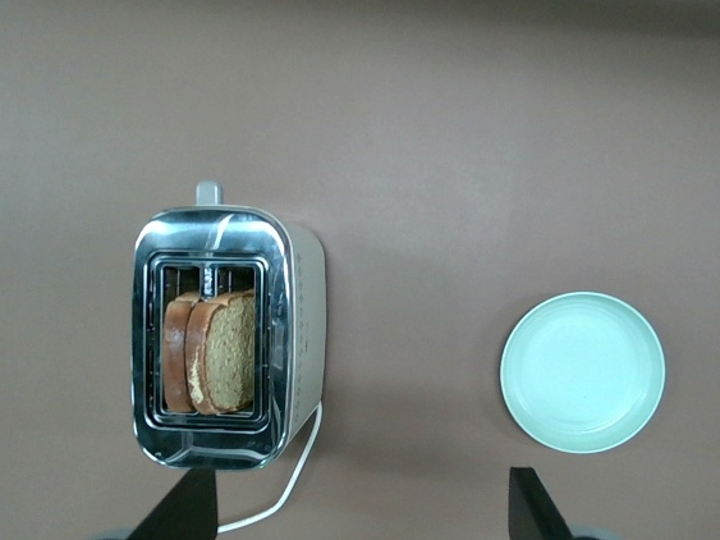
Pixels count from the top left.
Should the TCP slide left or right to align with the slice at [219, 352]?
left
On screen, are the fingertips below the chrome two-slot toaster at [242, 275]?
yes
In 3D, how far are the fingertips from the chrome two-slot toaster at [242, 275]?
roughly 13.9 inches
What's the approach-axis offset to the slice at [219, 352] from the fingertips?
roughly 10.6 inches
